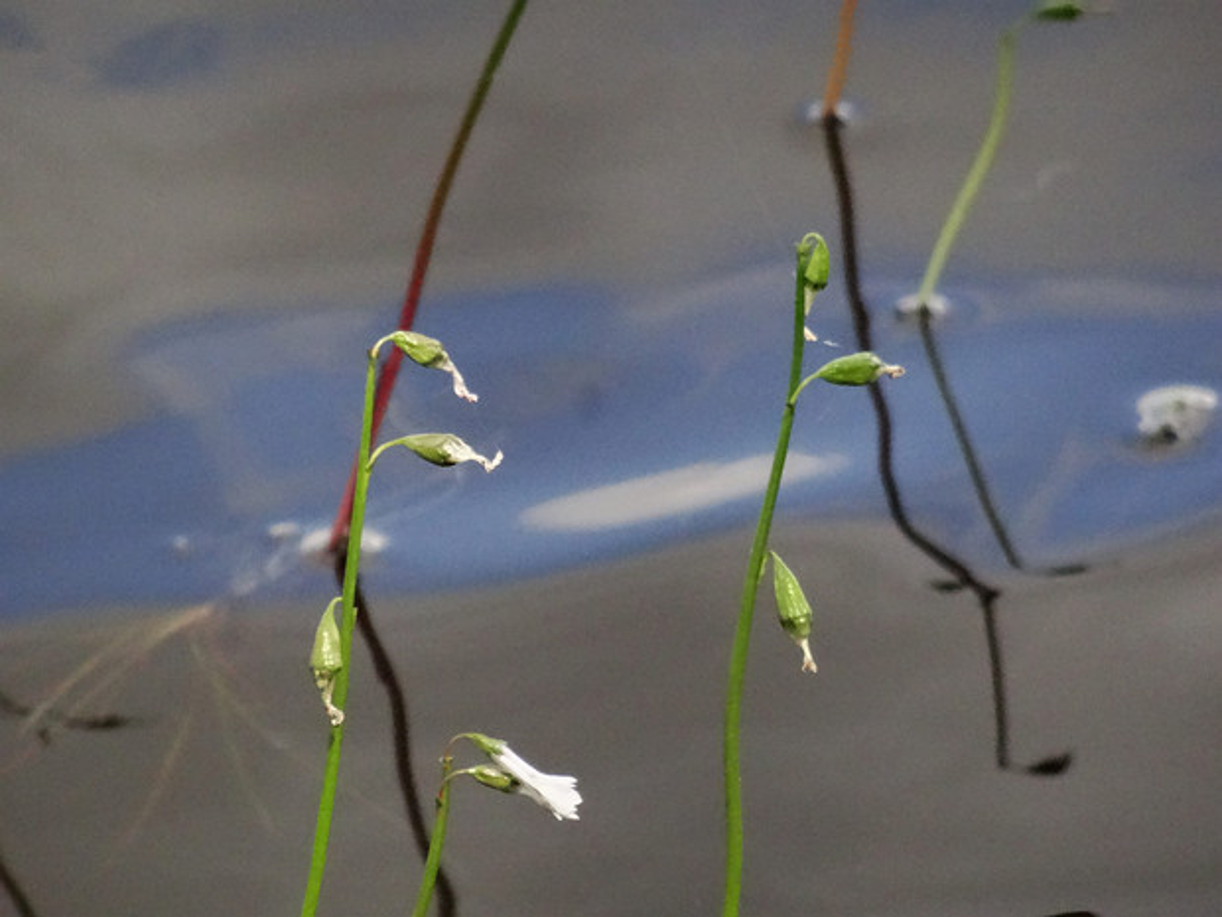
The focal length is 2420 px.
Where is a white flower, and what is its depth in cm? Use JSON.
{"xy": [533, 779], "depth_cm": 26.0}
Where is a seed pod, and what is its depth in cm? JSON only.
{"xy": [328, 659], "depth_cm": 24.9}
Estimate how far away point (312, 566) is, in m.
0.363
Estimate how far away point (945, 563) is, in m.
0.354
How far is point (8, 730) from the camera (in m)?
0.330
